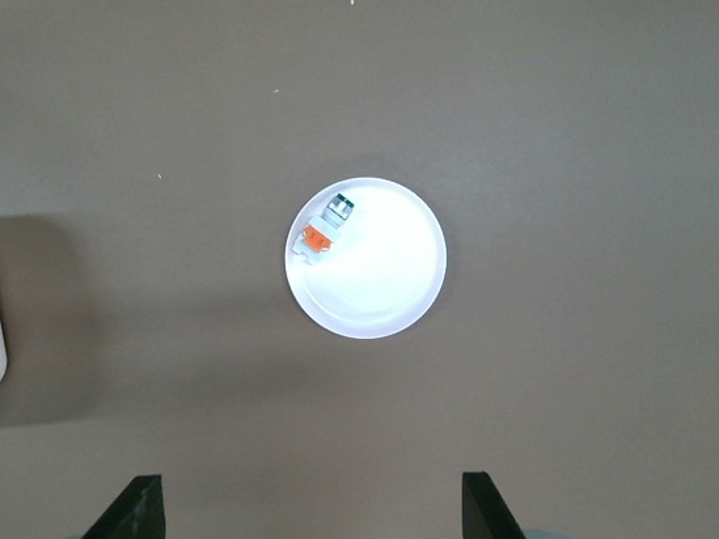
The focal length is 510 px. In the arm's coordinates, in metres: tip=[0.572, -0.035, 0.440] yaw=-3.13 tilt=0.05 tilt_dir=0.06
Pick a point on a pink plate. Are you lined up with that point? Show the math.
Pink plate: pixel (376, 278)
Where the gripper would land: (351, 305)
Offset right in the image ≈ 0.030 m
Offset up in the image ≈ 0.032 m
Image right, in the arm's axes = (cos(yaw), sin(yaw)) = (cos(-3.13), sin(-3.13)) = (-1.000, -0.012)
Image up, in the arm's axes = (-sin(yaw), cos(yaw)) = (0.012, -1.000)
Move = offset right · image right + offset up · image up = 0.030 · (-1.000, -0.012) + 0.032 · (0.012, -1.000) = (-0.030, -0.032) m
Target = tip + move = (0.572, -0.035) + (-0.030, -0.032) = (0.542, -0.067) m
Distance to move = √((-0.030)² + (-0.032)²) = 0.044 m
Lined up (within 0.02 m)? 0.044 ≥ 0.02, so no
